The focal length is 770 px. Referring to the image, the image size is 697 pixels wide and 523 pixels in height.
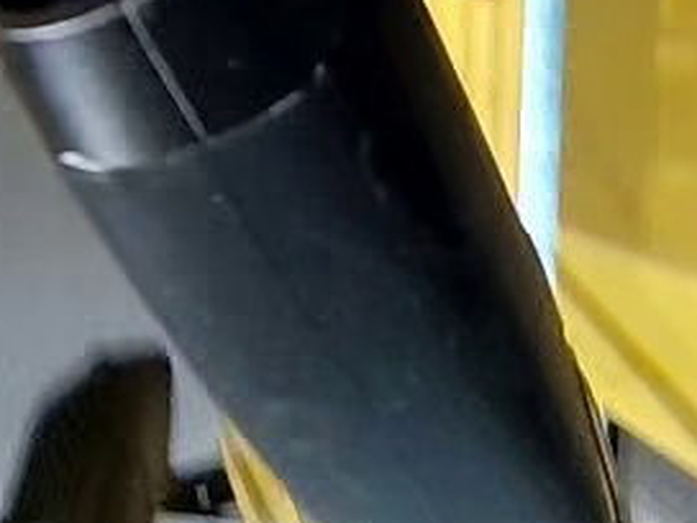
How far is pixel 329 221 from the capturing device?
6.2 cm

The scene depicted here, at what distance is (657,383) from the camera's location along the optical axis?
2.291 feet

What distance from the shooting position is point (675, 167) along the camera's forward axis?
636 millimetres

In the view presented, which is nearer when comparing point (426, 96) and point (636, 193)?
point (426, 96)

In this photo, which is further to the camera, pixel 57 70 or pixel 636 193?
pixel 636 193

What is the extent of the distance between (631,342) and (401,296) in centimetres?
71.0

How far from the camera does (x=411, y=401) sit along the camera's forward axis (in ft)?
0.24

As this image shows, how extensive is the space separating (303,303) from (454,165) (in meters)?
0.02

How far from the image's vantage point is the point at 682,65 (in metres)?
0.61

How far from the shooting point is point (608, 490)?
0.10 metres

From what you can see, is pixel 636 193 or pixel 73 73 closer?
pixel 73 73

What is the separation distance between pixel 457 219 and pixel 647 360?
2.299 feet

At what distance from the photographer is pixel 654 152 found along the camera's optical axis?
0.66m

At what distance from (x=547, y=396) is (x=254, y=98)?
1.84 inches

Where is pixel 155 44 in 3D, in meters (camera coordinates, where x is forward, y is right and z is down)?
(0.054, -0.013, -0.015)

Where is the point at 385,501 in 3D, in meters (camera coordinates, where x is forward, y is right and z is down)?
(0.083, 0.004, 0.024)

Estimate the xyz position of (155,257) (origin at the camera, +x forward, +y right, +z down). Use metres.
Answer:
(0.066, -0.015, -0.001)

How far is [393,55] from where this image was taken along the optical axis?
0.06 m

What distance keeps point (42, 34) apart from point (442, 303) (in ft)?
0.12

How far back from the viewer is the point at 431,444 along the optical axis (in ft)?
0.26

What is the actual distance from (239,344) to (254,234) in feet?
0.04
